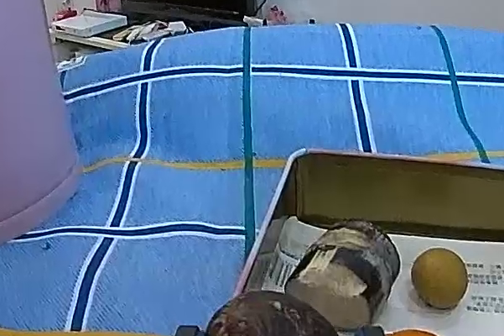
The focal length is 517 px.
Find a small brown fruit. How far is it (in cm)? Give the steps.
Position in the image: (438, 278)
Endpoints: (431, 247), (448, 311)
Apparent span = √((448 − 431)² + (311 − 247)²) = 66 px
Actual span ≈ 2.9 cm
Distance = focal length × actual span / apparent span = 517 × 2.9 / 66 = 22.7 cm
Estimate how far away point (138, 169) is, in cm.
32.5
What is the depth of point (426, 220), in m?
0.26
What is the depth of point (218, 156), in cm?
33.7
